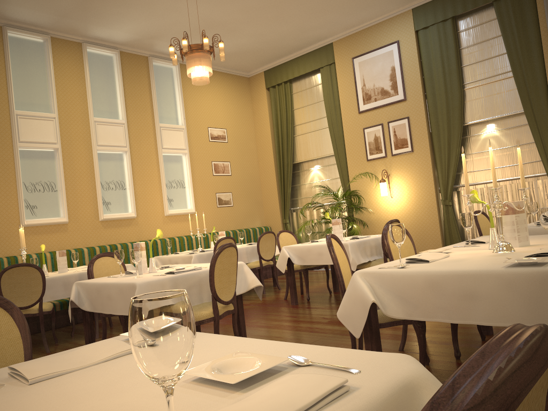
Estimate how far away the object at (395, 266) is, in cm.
250.9
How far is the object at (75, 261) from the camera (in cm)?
574.9
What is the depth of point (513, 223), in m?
2.825
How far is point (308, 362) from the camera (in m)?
0.967
